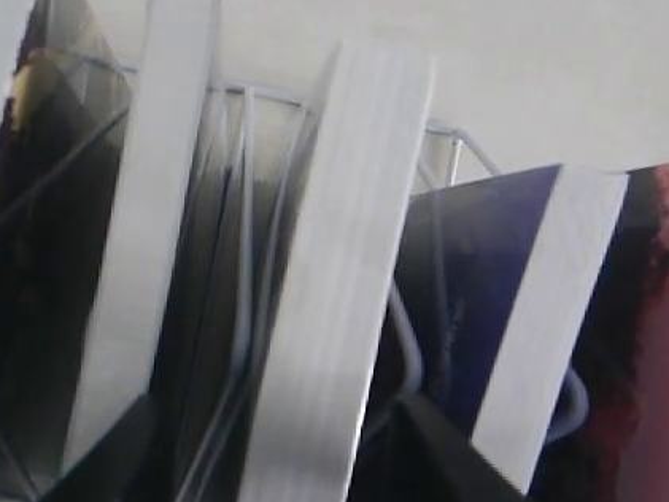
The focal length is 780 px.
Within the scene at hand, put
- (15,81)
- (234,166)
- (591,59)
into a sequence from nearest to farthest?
(15,81) < (234,166) < (591,59)

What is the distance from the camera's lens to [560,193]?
0.446 ft

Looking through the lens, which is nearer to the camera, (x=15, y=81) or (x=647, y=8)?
(x=15, y=81)

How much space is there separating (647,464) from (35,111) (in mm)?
133

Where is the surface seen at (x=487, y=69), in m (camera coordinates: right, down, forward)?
(0.069, -0.083, 0.361)

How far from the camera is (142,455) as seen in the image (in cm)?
9.4

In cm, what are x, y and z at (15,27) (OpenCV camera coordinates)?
(-4.9, -3.5, 11.9)

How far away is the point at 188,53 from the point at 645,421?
0.11 metres

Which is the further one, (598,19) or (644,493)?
(598,19)

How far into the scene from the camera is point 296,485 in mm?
127

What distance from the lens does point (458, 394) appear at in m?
0.15

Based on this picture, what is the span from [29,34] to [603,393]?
0.14m

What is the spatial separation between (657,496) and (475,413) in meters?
0.04

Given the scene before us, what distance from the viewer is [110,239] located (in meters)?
0.12

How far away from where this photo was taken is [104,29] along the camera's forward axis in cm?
32.7

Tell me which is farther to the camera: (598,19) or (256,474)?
(598,19)

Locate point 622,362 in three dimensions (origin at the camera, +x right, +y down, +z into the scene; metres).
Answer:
(0.060, 0.024, 0.170)

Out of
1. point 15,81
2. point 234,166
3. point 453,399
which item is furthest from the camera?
point 234,166

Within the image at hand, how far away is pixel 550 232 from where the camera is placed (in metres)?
0.14

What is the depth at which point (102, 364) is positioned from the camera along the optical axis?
121 mm

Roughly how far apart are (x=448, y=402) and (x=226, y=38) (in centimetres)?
23.3

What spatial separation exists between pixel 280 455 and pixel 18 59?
0.07 metres

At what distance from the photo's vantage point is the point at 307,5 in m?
0.34
